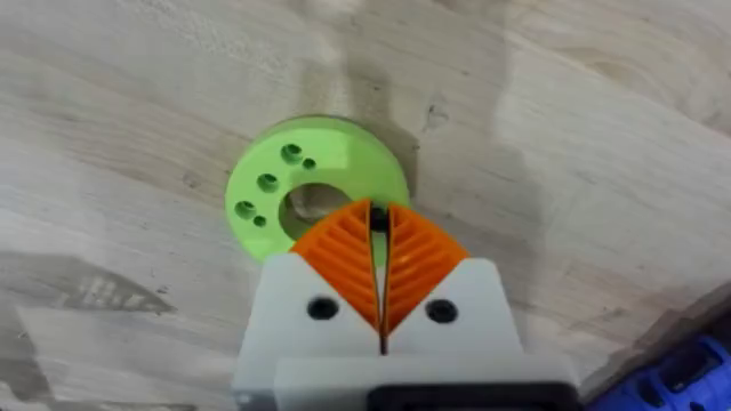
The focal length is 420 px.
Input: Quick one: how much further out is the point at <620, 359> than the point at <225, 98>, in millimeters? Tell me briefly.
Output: It's 92 millimeters farther away.
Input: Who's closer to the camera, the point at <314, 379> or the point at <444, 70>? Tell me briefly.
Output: The point at <314, 379> is closer.
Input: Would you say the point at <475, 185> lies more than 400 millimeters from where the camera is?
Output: No
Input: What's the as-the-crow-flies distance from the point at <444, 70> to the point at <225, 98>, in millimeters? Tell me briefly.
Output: roughly 99 millimeters
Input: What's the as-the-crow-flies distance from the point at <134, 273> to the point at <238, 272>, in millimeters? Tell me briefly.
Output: About 61 millimeters, straight-line.
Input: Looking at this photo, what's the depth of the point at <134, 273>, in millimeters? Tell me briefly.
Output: Close to 243 millimeters.
